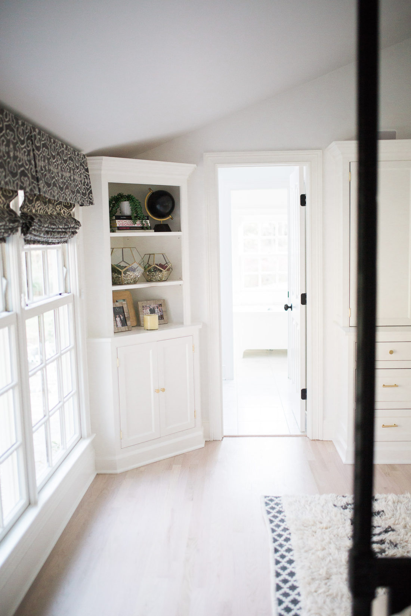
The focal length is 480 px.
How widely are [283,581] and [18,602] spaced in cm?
117

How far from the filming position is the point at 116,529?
8.68ft

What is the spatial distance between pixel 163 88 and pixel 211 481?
2.45 meters

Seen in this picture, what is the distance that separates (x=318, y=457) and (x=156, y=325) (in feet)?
5.07

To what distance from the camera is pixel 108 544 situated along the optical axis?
2518 mm

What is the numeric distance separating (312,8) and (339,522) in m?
2.66

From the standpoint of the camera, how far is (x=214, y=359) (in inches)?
151

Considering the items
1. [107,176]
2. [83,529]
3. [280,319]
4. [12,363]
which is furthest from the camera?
[280,319]

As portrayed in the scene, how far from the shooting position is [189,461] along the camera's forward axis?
3512 mm

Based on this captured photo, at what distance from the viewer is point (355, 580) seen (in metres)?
0.48

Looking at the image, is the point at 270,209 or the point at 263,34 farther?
the point at 270,209

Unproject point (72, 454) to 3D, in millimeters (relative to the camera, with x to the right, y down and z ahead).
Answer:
(-832, 916, 2996)

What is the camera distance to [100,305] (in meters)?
3.31

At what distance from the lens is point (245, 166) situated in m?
3.71

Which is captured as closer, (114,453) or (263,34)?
(263,34)

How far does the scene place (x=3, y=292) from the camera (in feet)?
7.18

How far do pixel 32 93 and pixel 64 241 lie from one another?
101 centimetres

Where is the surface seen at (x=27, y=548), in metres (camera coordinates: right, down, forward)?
(-0.81, 1.10, 2.19)

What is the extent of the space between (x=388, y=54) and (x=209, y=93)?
1544 millimetres

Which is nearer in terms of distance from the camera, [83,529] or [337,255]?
[83,529]

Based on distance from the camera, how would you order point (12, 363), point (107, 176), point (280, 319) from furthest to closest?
point (280, 319)
point (107, 176)
point (12, 363)

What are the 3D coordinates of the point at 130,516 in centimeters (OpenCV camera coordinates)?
(-44, 121, 277)

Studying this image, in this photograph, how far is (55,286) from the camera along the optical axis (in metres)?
2.90
